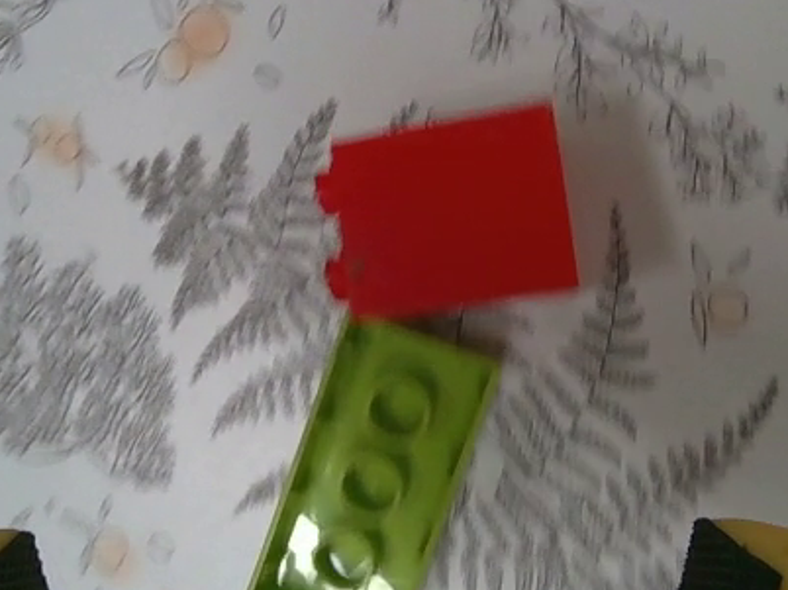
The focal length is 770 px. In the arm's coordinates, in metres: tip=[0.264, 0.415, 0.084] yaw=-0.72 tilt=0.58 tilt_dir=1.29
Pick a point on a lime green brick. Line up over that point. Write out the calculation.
Lime green brick: pixel (373, 487)
Spot straight below the gripper: (440, 478)
Gap right in the picture ~ -0.013 m
Gap up in the picture ~ -0.002 m
Picture right, in the arm's axes = (cos(yaw), sin(yaw)) = (cos(-0.72), sin(-0.72)) = (0.752, -0.659)
Picture up, in the arm's axes = (-sin(yaw), cos(yaw)) = (0.659, 0.752)
Move = gap right * picture right + gap up * picture up = -0.013 * (0.752, -0.659) + (-0.002) * (0.659, 0.752) = (-0.011, 0.007) m
Target = tip + move = (0.264, 0.415) + (-0.011, 0.007) = (0.253, 0.422) m
Length of the move = sqrt((-0.011)**2 + 0.007**2) = 0.013 m
Lined up already (within 0.02 m)? 0.013 < 0.02, so yes
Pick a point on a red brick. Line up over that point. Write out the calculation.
Red brick: pixel (451, 208)
Spot straight below the gripper: (440, 478)
Gap right in the picture ~ 0.007 m
Gap up in the picture ~ 0.049 m
Picture right, in the arm's axes = (cos(yaw), sin(yaw)) = (cos(-0.72), sin(-0.72)) = (0.752, -0.659)
Picture up, in the arm's axes = (-sin(yaw), cos(yaw)) = (0.659, 0.752)
Move = gap right * picture right + gap up * picture up = 0.007 * (0.752, -0.659) + 0.049 * (0.659, 0.752) = (0.038, 0.032) m
Target = tip + move = (0.264, 0.415) + (0.038, 0.032) = (0.302, 0.447) m
Length of the move = sqrt(0.038**2 + 0.032**2) = 0.050 m
Lined up already (within 0.02 m)? 0.050 >= 0.02, so no
